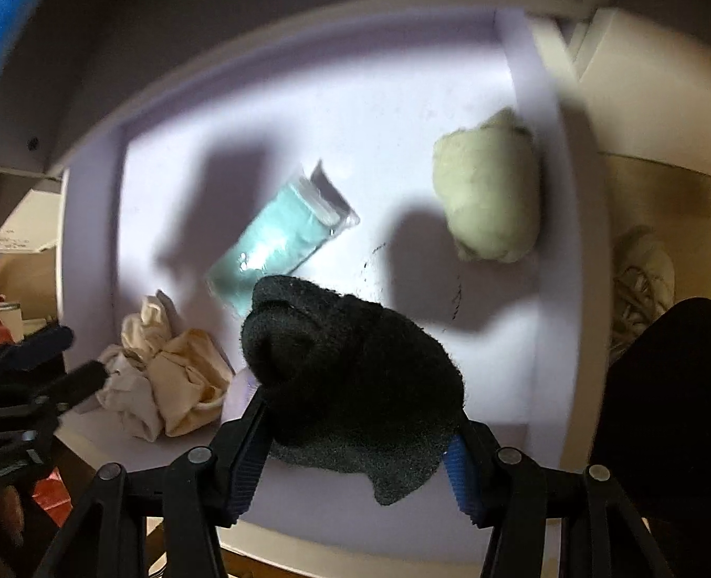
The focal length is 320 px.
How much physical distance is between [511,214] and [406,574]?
7.78 inches

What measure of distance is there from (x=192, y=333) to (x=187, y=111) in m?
0.24

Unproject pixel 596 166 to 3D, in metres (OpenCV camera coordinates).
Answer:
(0.121, -0.064, 0.120)

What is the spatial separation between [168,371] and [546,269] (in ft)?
1.04

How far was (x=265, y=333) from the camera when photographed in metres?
0.10

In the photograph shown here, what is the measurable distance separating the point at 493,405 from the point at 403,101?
249mm

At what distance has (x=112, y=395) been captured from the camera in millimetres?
220

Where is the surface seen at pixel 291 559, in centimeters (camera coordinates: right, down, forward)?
(-3.3, 13.8, 11.9)

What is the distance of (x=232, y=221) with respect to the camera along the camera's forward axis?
26.9 centimetres

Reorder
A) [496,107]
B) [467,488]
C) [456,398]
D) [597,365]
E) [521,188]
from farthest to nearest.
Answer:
1. [496,107]
2. [521,188]
3. [597,365]
4. [456,398]
5. [467,488]

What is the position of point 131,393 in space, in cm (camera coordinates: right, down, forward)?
(-19.7, 8.9, 22.0)

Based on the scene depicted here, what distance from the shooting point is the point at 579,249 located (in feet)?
0.42

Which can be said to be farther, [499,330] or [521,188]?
[499,330]

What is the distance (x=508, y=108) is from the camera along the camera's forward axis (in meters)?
0.20

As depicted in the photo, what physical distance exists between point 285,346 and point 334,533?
0.384 feet

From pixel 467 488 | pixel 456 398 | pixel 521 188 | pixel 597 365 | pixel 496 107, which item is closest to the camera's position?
pixel 467 488

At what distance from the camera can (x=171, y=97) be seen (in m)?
0.29

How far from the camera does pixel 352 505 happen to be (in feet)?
0.53

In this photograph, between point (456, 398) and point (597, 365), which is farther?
point (597, 365)

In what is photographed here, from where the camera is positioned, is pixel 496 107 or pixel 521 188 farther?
pixel 496 107

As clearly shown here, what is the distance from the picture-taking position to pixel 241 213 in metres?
0.27

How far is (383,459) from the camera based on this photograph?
0.293 feet

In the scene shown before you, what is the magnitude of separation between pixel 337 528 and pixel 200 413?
6.89 inches
